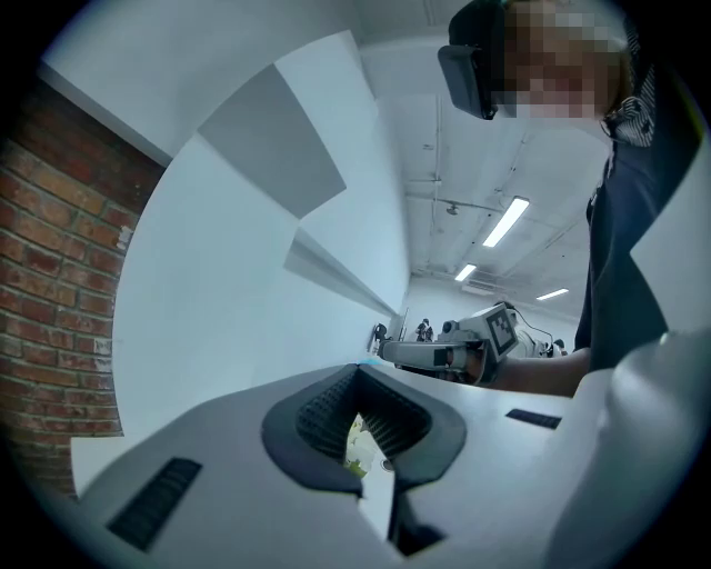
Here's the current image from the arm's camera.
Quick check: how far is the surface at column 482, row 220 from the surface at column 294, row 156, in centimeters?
Best guess: 322.3 cm.
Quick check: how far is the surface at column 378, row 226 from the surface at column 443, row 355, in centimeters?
Best guess: 141.6 cm.
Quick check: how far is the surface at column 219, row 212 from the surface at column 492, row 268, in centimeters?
Best guess: 514.1 cm.
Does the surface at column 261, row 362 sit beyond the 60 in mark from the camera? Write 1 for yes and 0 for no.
0
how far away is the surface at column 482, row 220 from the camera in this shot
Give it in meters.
Around 2.416 m.
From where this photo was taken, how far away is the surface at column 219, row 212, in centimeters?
Roughly 31.7 cm from the viewpoint.
